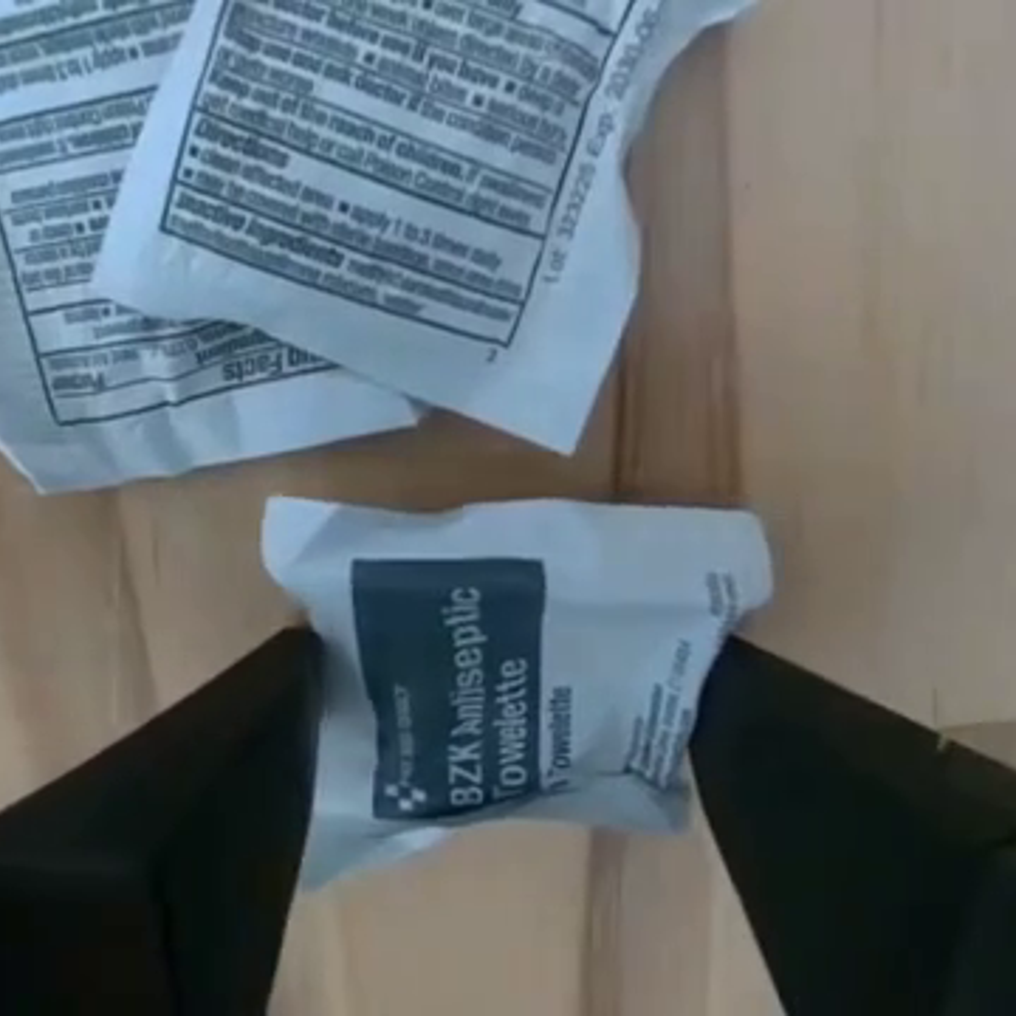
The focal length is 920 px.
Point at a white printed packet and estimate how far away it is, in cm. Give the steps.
Pixel: (376, 210)
Edges: (175, 62), (626, 216)
Size in pixels = √((626 − 175)² + (216 − 62)²) = 477 px
True size ≈ 4.2 cm
Distance from the camera = focal length × true size ÷ size in pixels = 920 × 4.2 ÷ 477 = 8.1 cm
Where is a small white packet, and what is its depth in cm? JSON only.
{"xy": [520, 619], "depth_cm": 10.0}
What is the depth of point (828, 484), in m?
0.102
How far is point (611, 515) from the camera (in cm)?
9.8
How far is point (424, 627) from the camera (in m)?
0.100
